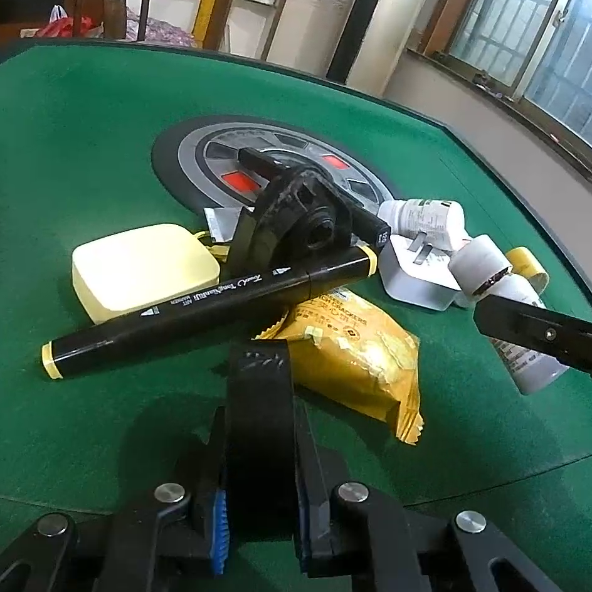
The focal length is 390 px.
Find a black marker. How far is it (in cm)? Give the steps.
Location: (283, 287)
Endpoints: (203, 290), (214, 326)
Size in the image = √((214 − 203)² + (326 − 290)²) = 38 px
True size ≈ 1.5 cm
Depth = focal length × true size / size in the image = 390 × 1.5 / 38 = 15.4 cm
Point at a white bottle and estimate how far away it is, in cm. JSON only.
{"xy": [439, 219], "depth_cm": 23.1}
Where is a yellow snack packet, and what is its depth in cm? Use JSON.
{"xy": [352, 355], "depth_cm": 15.8}
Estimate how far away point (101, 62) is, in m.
0.432
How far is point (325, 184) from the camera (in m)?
0.176
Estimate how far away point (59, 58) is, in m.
0.426
